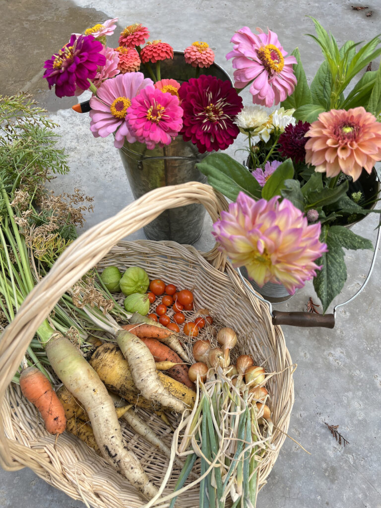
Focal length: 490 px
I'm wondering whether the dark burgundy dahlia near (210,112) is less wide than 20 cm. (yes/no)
Yes.
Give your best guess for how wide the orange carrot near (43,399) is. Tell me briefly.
Close to 3.4 cm.
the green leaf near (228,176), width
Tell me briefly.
Probably around 4.5 cm.
